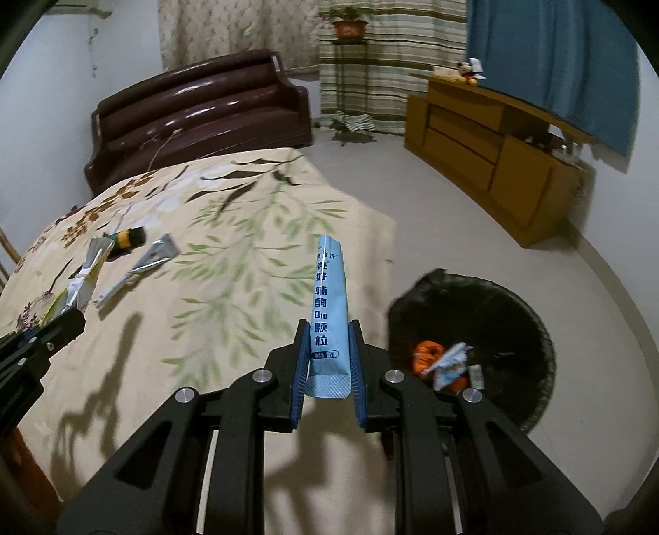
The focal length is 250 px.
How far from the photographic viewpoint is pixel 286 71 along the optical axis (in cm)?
196.7

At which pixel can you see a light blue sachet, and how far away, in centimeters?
[328, 304], 12.1 centimeters

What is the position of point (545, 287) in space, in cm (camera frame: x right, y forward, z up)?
(101.0, 86.7, -10.0)

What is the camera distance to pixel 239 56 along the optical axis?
1.636 metres

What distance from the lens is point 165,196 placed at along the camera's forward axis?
31.3 centimetres

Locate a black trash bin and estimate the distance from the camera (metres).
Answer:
(506, 312), 0.295 metres

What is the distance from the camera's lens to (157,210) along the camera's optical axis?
0.949ft

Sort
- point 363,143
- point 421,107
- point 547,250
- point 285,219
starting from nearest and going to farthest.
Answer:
point 285,219, point 547,250, point 421,107, point 363,143

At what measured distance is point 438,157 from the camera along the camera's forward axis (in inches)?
60.98

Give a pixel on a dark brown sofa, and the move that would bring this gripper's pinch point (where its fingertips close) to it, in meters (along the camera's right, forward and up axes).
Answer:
(197,110), offset (-1.147, 1.555, 1.381)

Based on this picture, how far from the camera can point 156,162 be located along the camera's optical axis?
54.00 inches

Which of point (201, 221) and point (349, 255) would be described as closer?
point (349, 255)

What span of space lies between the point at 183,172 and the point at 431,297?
1.622ft

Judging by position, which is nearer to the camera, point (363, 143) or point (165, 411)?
point (165, 411)

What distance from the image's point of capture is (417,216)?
49.16 inches

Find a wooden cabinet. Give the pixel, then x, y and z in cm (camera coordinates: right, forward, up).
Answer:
[494, 156], at (87.6, 105.6, 58.2)

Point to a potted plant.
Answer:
(349, 24)

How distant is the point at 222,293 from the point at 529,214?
133.4 cm

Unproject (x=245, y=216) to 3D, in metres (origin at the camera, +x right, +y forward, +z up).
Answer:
(-0.092, 0.264, 0.054)

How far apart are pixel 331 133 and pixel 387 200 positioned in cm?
133.4

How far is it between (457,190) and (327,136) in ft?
4.425

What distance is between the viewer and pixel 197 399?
6.2 cm
